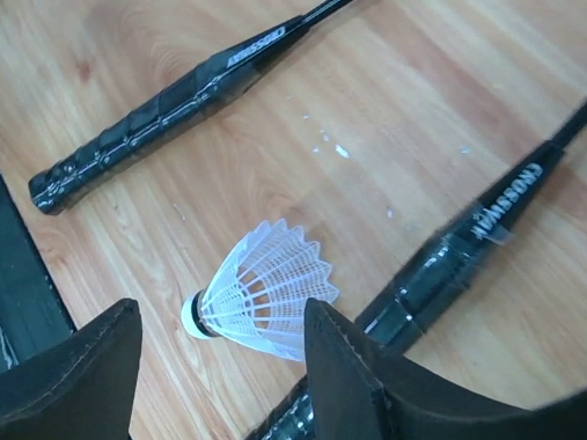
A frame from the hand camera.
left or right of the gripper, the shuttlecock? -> right
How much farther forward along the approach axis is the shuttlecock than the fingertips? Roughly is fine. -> approximately 4 cm
